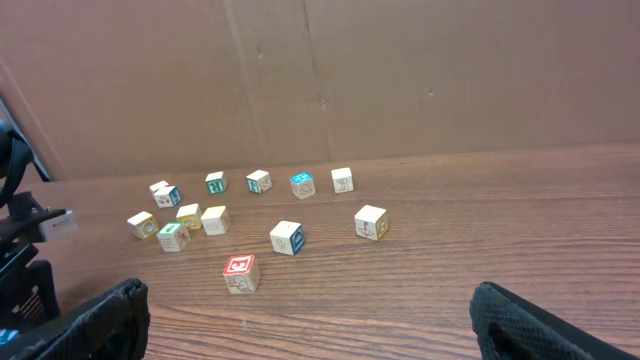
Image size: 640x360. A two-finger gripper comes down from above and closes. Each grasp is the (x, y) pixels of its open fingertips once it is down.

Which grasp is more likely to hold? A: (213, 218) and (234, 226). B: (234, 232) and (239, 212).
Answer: A

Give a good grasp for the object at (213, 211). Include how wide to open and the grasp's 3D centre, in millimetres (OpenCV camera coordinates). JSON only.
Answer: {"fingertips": [[198, 228], [236, 227]], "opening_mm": 65, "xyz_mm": [-149, 73, 484]}

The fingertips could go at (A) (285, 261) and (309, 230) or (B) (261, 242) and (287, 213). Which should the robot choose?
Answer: A

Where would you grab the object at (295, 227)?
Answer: [[260, 253], [316, 234]]

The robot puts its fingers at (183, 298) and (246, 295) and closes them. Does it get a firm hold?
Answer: No

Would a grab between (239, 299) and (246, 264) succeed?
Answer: Yes

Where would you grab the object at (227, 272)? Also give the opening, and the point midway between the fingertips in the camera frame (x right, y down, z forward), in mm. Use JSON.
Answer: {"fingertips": [[223, 281], [266, 278]], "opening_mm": 53, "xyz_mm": [-82, 115, 369]}

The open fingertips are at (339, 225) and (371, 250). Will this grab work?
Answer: No

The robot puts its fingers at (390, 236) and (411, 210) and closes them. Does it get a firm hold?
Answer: No

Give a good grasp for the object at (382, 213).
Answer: [[347, 238], [399, 224]]

